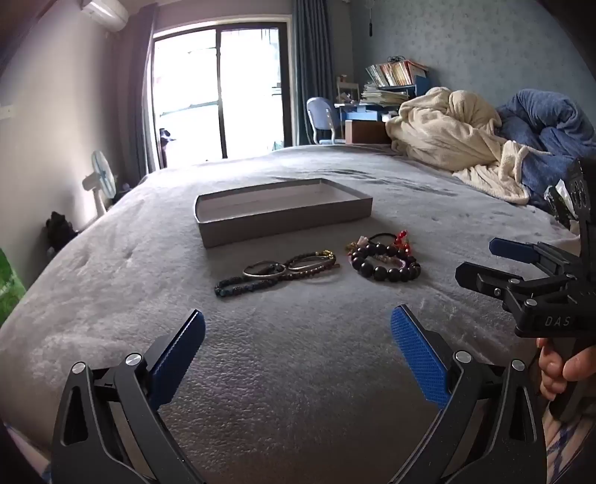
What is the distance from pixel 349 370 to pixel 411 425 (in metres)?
0.058

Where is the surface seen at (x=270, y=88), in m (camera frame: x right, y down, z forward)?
(-0.346, -1.950, 2.340)

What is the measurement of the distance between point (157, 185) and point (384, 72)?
201.8 cm

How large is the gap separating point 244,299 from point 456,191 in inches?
29.33

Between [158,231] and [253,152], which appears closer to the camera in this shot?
[158,231]

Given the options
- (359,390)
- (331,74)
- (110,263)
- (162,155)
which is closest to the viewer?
(359,390)

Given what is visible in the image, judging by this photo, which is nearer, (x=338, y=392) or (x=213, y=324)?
(x=338, y=392)

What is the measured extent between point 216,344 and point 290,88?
2863 mm

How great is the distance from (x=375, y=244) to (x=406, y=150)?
3.771ft

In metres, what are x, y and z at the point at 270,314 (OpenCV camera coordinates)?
(-0.022, 0.055, 0.180)

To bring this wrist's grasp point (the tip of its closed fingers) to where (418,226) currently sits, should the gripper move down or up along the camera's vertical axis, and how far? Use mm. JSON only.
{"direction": "up", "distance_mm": 69}

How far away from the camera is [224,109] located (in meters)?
2.377

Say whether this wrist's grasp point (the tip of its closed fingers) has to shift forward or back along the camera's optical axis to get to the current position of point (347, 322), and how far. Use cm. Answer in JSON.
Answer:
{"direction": "forward", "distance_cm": 3.4}

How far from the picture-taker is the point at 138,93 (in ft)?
5.228

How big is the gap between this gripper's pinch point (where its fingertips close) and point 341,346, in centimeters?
4.9

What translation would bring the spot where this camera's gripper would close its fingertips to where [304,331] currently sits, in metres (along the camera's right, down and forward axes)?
(0.005, 0.029, 0.031)

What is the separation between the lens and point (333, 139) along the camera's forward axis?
153.2 centimetres

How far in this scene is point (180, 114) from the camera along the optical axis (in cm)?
236.8

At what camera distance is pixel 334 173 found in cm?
72.2

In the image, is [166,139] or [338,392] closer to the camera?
[338,392]

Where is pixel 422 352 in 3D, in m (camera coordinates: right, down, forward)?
(0.050, 0.043, 0.076)

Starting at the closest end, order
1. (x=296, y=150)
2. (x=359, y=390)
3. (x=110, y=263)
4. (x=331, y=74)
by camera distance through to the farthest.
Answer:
1. (x=359, y=390)
2. (x=110, y=263)
3. (x=296, y=150)
4. (x=331, y=74)

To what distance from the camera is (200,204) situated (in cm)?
43.5

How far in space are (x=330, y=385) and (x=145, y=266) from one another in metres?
0.271

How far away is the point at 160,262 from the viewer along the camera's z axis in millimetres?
269

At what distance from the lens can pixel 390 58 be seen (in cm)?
142.9

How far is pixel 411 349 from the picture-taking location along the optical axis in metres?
0.085
